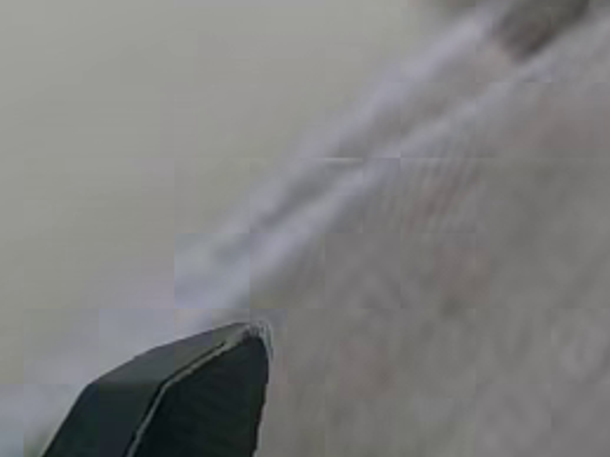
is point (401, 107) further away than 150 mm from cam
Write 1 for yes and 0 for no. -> 1
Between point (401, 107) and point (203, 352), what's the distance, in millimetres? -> Approx. 112 mm.
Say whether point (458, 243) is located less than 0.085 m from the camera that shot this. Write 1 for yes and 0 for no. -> 0
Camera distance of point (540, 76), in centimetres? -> Approx. 19.0 cm.
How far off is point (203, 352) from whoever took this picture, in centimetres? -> Approx. 8.9 cm.
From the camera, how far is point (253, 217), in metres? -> Approx. 0.171 m.
